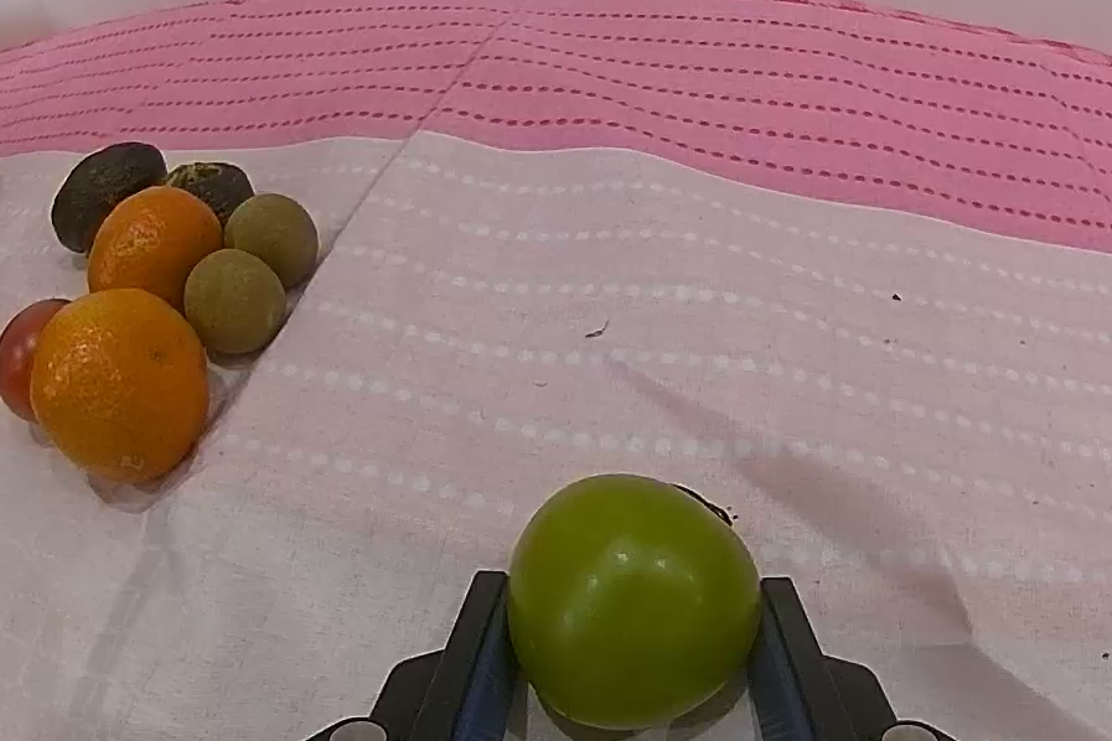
**Question:** The tomato at (635,602) won't move. To reach it, does the pink striped cloth at (1110,413) go up or down in the image?
**Answer:** down

**Question:** Quick one: is the tomato at (635,602) farther from the lens than the pink striped cloth at (1110,413), or closer?
**Answer:** closer

**Question:** right or left: to end up in the horizontal centre of the frame, which way does the orange at (118,368) move?
**Answer:** right

**Question:** From the viewpoint of the camera, is the pink striped cloth at (1110,413) to the right or left of the orange at (118,368)?
**Answer:** right

**Question:** Given a maximum jaw aperture of 3 inches, is the tomato at (635,602) too wide to be grasped between the jaws? Write 1 for yes and 0 for no.
**Answer:** 0

**Question:** quick one: does the tomato at (635,602) move right or left to get to the orange at (118,368)?
**Answer:** left

**Question:** If the robot picked up the tomato at (635,602) and carried it over to the orange at (118,368), would it move up or down in the image?
**Answer:** up

